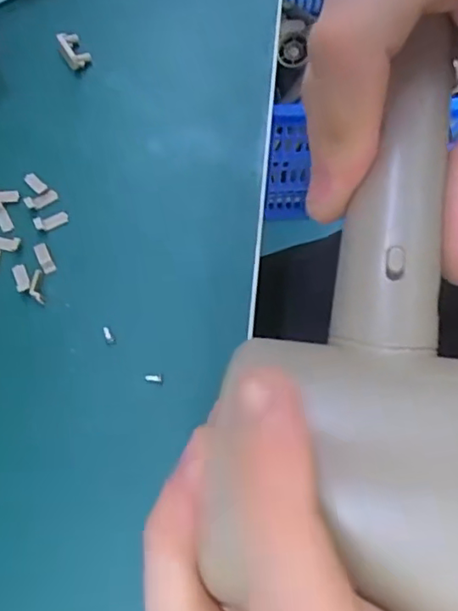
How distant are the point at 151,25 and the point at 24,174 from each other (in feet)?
0.30

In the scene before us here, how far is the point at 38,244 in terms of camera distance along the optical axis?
0.22 m

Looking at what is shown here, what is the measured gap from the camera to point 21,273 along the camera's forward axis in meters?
0.21

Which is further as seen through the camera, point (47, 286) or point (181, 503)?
point (47, 286)

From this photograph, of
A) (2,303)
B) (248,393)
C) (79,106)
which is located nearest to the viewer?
(248,393)

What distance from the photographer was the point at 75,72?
245 millimetres

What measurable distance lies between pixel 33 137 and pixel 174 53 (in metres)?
0.07

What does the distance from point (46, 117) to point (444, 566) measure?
217mm

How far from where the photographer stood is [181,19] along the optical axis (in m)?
0.26

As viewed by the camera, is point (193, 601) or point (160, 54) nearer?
point (193, 601)

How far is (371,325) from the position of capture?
12.3 centimetres

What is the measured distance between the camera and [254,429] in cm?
9.3

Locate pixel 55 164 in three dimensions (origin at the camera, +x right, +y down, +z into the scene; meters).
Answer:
(-0.070, -0.057, 0.230)

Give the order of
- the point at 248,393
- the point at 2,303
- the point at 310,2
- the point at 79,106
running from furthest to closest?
the point at 310,2
the point at 79,106
the point at 2,303
the point at 248,393

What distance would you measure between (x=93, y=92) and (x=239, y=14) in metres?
0.08

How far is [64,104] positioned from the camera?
9.44 inches

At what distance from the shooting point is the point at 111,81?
0.24 metres

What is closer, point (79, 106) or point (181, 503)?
point (181, 503)

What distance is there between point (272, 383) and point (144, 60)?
199 millimetres

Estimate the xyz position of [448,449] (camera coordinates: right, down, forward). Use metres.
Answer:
(0.043, 0.028, 0.111)

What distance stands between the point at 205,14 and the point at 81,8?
56 millimetres

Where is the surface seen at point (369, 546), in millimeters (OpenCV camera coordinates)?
(25, 43, 103)

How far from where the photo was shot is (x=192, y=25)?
0.851 ft
